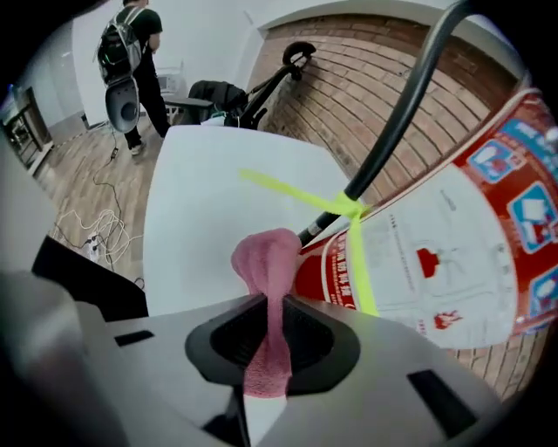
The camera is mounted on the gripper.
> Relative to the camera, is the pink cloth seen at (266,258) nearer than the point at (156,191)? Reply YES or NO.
YES.
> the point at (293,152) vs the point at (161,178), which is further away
The point at (293,152).
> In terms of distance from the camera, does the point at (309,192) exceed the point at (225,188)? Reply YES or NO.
YES.
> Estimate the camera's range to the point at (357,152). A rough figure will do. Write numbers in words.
Four hundred six millimetres.
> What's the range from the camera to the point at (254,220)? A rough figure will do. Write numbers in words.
Two hundred twenty-seven millimetres.
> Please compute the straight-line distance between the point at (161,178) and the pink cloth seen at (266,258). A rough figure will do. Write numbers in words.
Two hundred forty-four millimetres.
